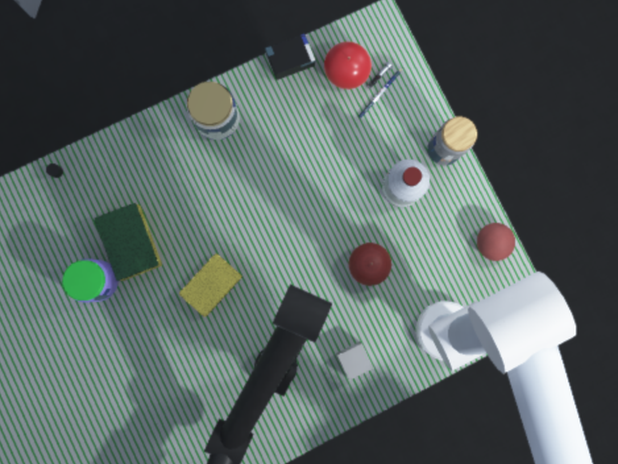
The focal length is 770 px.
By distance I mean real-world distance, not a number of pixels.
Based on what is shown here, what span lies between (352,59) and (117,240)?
1.638 feet

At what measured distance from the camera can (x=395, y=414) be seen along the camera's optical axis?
7.380ft

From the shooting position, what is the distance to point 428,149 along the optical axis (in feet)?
4.399

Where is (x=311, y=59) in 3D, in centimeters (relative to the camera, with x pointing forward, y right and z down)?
(133.2, 0.4, -30.1)

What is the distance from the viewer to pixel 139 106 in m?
2.311

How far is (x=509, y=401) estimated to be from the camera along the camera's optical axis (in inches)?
88.74

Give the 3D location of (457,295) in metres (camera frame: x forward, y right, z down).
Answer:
(1.341, 0.262, 0.113)

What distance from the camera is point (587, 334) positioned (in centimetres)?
227.0

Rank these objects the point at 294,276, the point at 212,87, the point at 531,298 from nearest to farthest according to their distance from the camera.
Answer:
the point at 531,298 → the point at 212,87 → the point at 294,276

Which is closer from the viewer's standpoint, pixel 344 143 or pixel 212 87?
pixel 212 87

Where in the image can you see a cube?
(355, 360)

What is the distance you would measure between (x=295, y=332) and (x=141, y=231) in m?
0.445

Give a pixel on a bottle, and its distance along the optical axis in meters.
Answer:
(405, 183), 1.225 meters

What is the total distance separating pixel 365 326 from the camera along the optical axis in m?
1.336

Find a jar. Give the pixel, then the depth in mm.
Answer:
(90, 281), 1245 mm

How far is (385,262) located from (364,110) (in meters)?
0.282

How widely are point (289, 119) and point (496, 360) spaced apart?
0.699m

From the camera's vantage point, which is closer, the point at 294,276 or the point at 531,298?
the point at 531,298

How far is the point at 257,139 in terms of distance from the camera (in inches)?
53.52

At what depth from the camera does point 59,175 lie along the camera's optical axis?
1345mm
